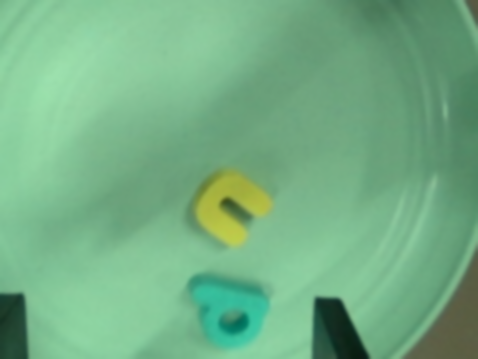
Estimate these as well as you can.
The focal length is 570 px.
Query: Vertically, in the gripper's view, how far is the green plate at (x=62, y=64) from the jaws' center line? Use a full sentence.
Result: The gripper-frame vertical offset from the gripper line to the green plate at (x=62, y=64) comes out to 72 mm up.
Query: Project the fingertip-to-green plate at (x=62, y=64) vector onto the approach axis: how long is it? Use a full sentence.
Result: Along the gripper's pointing direction, the green plate at (x=62, y=64) lies ahead of the fingertips by 33 mm.
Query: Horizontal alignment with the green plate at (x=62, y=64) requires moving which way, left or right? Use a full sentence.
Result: In the photo, the green plate at (x=62, y=64) is found to the left of the gripper.
